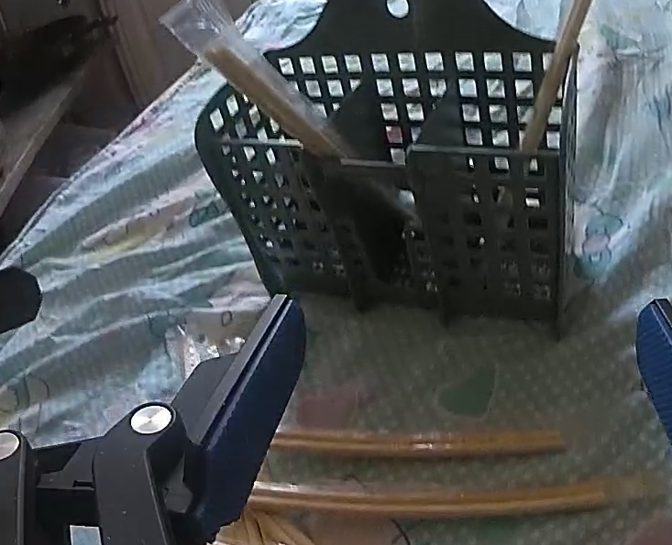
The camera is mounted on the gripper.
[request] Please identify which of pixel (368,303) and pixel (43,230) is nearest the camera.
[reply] pixel (368,303)
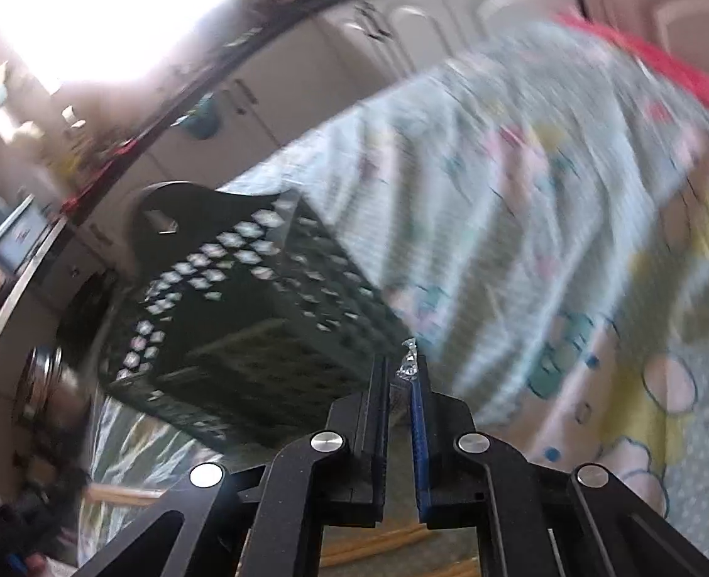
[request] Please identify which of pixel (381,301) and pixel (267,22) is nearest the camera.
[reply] pixel (381,301)
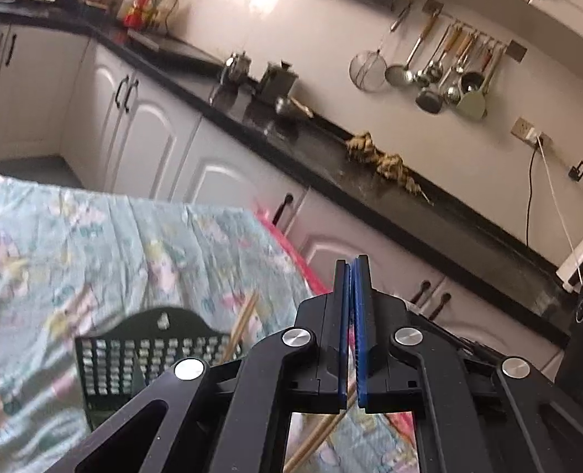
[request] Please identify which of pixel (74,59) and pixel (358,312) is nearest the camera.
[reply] pixel (358,312)
